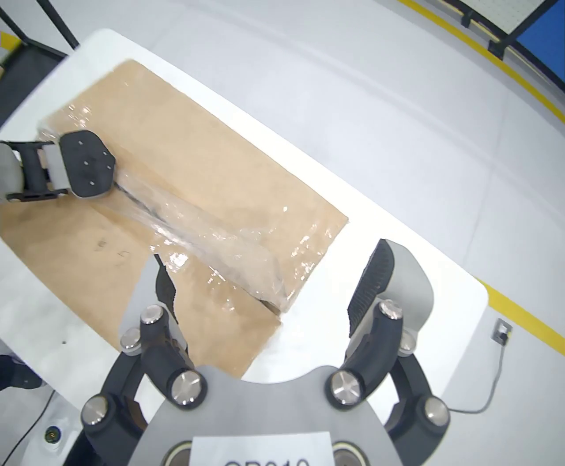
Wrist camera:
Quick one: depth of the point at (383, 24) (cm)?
122.7 centimeters.
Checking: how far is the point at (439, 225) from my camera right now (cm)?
102.6 centimeters.
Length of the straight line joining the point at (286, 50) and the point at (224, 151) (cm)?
132.9 centimeters.
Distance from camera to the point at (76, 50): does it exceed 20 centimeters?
Yep.
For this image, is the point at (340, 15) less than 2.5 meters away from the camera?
Yep.
